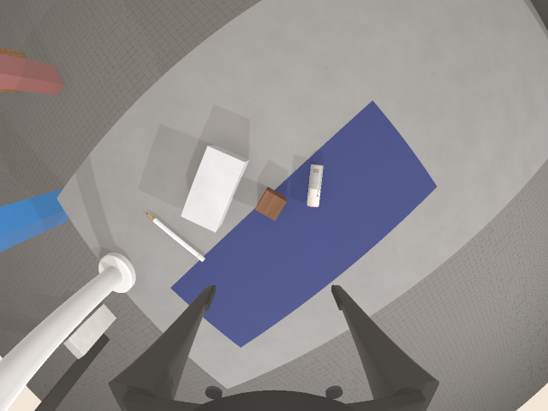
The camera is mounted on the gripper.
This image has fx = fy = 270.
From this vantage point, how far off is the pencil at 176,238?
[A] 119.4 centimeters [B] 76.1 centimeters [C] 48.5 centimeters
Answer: C
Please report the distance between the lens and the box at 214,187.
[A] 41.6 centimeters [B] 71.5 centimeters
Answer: A
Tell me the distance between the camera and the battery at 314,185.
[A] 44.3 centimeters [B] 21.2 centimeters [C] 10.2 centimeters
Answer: A
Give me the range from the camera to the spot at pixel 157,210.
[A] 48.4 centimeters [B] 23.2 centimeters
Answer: A
